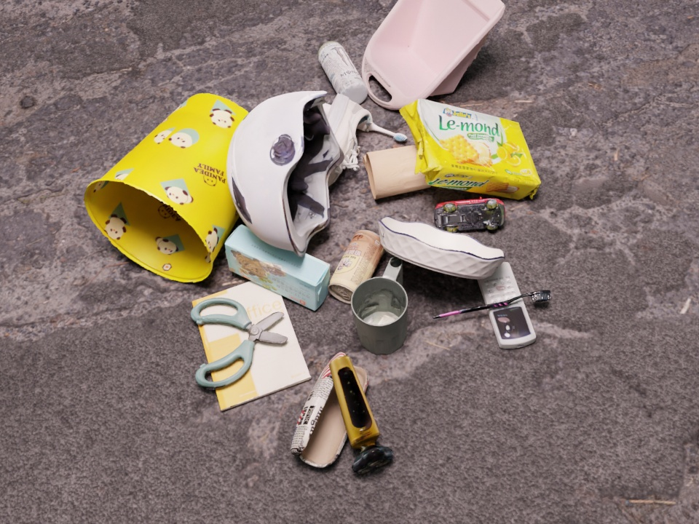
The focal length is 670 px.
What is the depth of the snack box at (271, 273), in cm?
108.8
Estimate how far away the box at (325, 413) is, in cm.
95.9
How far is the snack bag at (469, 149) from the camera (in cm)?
115.3
